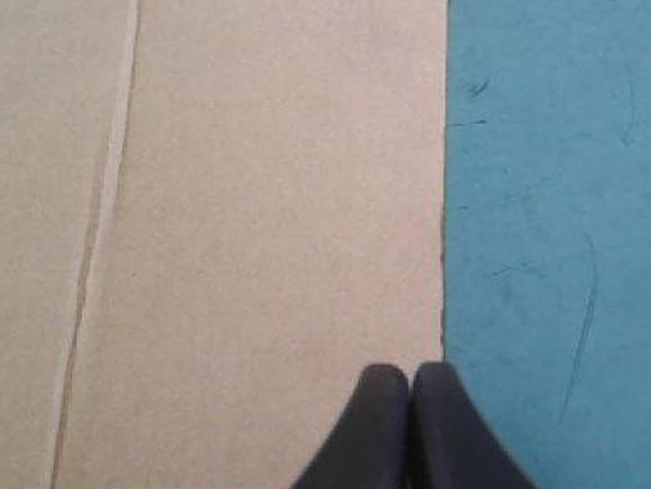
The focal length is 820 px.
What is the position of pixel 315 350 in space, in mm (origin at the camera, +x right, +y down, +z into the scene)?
(-3, 28, 223)

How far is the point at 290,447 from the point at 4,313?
86 mm

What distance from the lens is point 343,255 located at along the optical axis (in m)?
0.23

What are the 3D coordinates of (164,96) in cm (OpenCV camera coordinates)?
(-4.8, -4.4, 25.0)

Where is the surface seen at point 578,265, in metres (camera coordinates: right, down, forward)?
(0.069, 0.006, 0.223)

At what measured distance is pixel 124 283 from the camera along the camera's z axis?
0.767 ft

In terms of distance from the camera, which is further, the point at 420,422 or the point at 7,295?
the point at 7,295

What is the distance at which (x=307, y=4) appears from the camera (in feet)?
0.83

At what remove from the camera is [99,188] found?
0.24 metres

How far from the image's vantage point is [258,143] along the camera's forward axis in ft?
0.80

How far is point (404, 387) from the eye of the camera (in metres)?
0.11

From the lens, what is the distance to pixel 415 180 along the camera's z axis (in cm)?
23.5

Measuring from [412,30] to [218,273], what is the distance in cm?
9.3

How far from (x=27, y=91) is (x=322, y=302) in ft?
0.36

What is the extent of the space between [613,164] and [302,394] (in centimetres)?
10.8

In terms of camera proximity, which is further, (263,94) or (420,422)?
(263,94)

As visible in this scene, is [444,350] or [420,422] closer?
[420,422]

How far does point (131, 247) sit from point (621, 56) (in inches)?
6.03

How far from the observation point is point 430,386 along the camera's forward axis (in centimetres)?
10.9

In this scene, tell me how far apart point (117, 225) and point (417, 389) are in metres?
0.15

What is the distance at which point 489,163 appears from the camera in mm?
235
